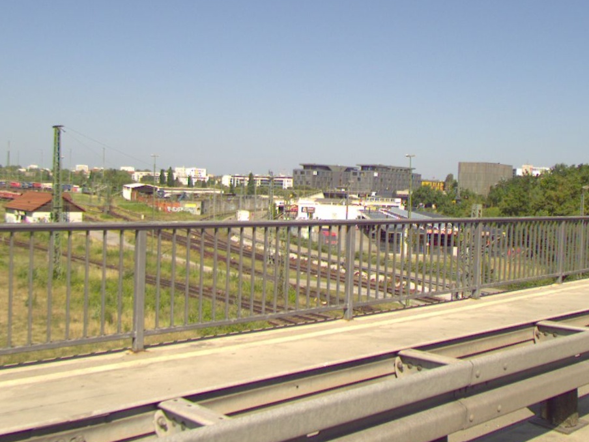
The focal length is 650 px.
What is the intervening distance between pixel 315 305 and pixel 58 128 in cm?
2819

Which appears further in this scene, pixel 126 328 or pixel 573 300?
pixel 126 328

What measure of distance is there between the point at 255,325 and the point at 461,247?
35624mm

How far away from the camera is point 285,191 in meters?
56.2

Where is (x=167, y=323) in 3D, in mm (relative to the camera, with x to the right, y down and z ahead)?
(-8374, 6483, 42916)

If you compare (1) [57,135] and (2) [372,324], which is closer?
(2) [372,324]

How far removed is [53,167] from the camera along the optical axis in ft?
194

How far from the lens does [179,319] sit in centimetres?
4393

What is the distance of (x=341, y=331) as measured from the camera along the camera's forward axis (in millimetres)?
45868

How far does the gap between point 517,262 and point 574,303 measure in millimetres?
988

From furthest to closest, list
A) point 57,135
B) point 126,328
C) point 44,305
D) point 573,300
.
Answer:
point 57,135 > point 44,305 > point 126,328 > point 573,300

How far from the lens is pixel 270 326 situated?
4496 cm

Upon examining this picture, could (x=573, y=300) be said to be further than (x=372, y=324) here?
No

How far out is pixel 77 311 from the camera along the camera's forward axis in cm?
4708

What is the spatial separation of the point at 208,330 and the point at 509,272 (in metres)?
33.8

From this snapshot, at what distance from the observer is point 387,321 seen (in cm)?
4981

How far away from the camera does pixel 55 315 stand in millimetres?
46250

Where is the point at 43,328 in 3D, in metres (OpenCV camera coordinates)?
(-16.22, 6.67, 41.94)

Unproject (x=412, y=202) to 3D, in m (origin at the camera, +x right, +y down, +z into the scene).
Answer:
(9.80, -1.48, 53.78)

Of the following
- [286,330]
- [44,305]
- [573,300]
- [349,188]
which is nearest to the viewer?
[573,300]

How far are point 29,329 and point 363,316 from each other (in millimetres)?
23695

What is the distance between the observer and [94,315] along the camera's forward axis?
45.2m

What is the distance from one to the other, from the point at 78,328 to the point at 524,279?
123ft
